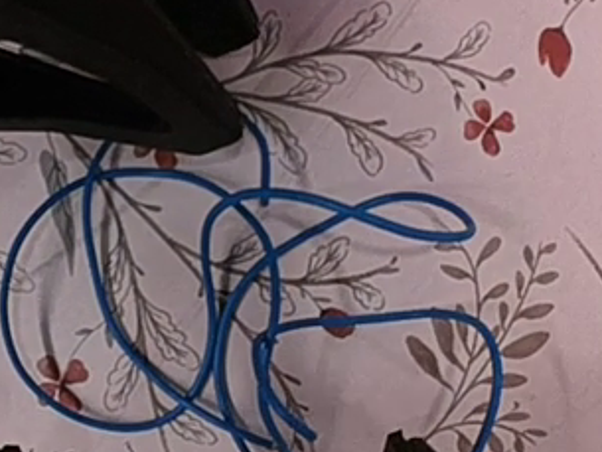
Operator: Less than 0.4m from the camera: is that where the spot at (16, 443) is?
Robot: Yes
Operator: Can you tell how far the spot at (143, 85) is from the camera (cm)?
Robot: 10.6
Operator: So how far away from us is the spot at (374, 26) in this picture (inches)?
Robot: 6.0
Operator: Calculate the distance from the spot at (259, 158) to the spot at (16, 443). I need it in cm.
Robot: 8.9
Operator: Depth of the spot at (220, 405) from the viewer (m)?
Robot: 0.145
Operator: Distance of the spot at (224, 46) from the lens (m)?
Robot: 0.150
